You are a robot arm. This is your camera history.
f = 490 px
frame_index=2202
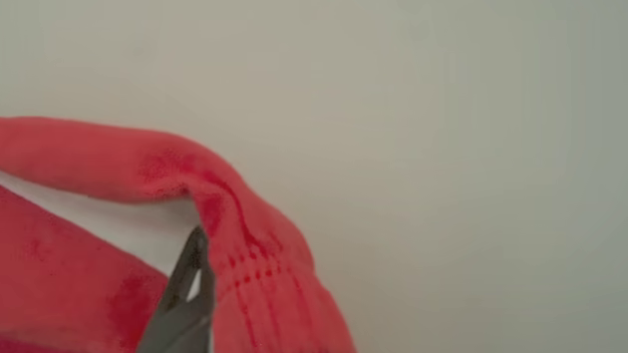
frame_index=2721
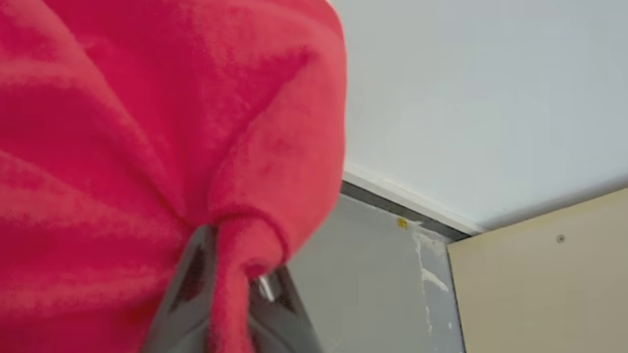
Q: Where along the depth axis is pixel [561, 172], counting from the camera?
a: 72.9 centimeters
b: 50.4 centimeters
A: a
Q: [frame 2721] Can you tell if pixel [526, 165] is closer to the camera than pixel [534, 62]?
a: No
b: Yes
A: a
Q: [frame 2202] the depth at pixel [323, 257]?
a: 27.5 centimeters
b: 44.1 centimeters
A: a
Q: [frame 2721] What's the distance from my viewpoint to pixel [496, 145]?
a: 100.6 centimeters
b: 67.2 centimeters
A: b
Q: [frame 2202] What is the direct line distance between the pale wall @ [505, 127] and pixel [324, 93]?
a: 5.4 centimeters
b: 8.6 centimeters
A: b
